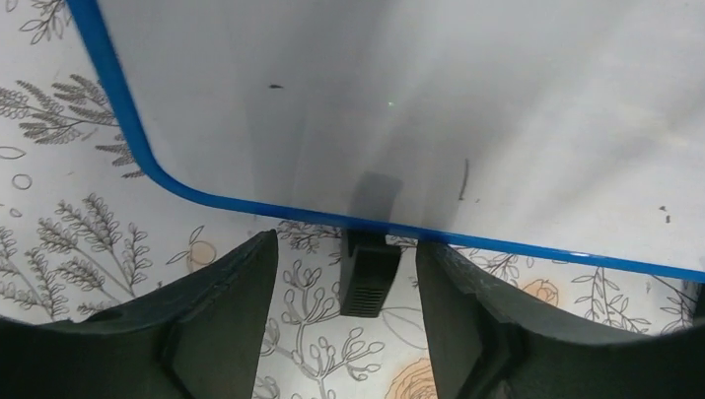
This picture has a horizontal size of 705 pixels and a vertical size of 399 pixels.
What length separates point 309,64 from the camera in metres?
0.092

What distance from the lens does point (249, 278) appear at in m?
0.122

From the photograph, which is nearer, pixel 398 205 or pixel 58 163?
pixel 398 205

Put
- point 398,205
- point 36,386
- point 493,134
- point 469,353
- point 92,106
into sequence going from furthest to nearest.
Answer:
point 92,106 → point 398,205 → point 493,134 → point 469,353 → point 36,386

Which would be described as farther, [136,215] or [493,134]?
[136,215]

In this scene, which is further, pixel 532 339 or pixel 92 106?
pixel 92 106

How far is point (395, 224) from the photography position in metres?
0.137

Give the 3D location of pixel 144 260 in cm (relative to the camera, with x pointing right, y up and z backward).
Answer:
(-7.7, -2.3, -15.6)

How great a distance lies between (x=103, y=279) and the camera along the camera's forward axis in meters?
0.156

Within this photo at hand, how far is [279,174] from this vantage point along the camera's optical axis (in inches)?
4.80

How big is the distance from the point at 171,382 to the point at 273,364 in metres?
0.098

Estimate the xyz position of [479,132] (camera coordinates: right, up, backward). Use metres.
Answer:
(0.032, 0.017, -0.105)

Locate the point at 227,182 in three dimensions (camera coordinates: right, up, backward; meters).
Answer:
(-0.037, 0.005, -0.126)

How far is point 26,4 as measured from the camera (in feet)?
0.474

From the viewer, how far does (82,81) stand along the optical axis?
0.148 meters

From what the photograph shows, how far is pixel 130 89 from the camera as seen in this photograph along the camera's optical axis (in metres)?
0.098

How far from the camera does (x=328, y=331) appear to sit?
0.533ft

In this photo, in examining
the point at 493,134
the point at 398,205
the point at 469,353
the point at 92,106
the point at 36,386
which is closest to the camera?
the point at 36,386

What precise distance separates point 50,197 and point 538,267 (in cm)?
18.4

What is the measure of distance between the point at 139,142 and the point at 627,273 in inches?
7.09

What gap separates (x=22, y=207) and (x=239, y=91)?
0.112 metres

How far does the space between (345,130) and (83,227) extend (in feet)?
0.365

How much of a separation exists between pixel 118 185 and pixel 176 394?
0.344 feet
